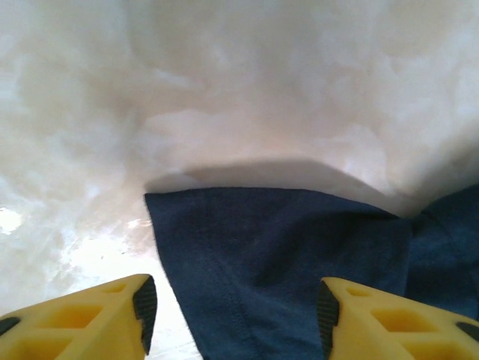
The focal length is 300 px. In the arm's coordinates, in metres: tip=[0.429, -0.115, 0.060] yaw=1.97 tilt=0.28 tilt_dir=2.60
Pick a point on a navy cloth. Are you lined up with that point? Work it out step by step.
Navy cloth: at (247, 254)
Spot straight below the gripper: (216, 234)
Error right in the picture ≈ 0.014 m
Error up in the picture ≈ -0.010 m
Picture right, in the arm's axes = (cos(yaw), sin(yaw)) = (cos(1.97), sin(1.97)) = (-0.389, 0.921)
Picture up, in the arm's axes = (-sin(yaw), cos(yaw)) = (-0.921, -0.389)
Move = error right × picture right + error up × picture up = 0.014 × (-0.389, 0.921) + (-0.010) × (-0.921, -0.389) = (0.004, 0.017) m
New position = tip + move = (0.429, -0.115) + (0.004, 0.017) = (0.433, -0.098) m
Length of the move = √(0.004² + 0.017²) = 0.017 m
Lined up (within 0.02 m)? 0.017 < 0.02, so yes
